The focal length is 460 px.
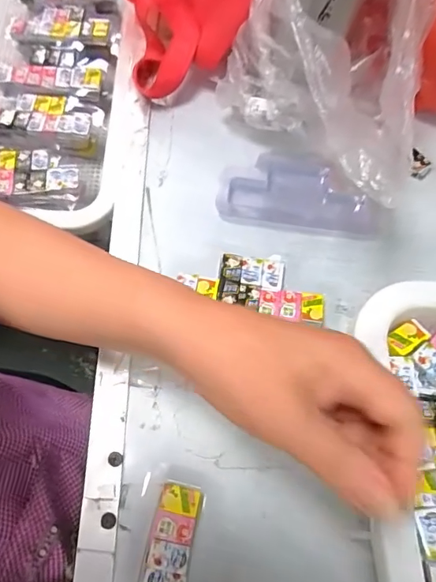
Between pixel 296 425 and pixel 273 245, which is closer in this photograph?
pixel 296 425

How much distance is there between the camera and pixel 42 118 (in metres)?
0.50

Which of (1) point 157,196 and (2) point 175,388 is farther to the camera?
(1) point 157,196

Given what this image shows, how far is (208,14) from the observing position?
453mm

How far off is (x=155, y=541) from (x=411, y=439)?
176mm

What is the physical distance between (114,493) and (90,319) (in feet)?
0.41

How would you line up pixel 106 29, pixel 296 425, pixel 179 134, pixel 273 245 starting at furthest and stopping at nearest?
pixel 106 29
pixel 179 134
pixel 273 245
pixel 296 425

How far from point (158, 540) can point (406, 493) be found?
0.532 feet

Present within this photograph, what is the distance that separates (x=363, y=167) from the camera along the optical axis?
307 millimetres

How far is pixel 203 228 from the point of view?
408 millimetres

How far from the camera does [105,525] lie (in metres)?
0.29

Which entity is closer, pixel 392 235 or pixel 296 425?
pixel 296 425

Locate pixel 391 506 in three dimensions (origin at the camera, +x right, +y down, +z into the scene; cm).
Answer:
(7.4, 9.3, 20.1)

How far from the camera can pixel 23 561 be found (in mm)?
301

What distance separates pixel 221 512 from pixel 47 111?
443 mm

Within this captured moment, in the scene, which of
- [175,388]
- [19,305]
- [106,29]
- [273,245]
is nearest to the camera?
[19,305]

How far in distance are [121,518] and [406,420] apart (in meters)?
0.20

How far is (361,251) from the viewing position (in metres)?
0.41

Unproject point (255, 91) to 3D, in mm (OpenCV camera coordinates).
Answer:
(30, -169, 410)

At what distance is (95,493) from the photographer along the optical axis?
30.2 cm

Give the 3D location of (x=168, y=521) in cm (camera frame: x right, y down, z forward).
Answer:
(-3.3, 14.9, 29.1)

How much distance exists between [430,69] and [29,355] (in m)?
0.53

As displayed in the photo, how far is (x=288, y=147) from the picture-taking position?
1.467 ft
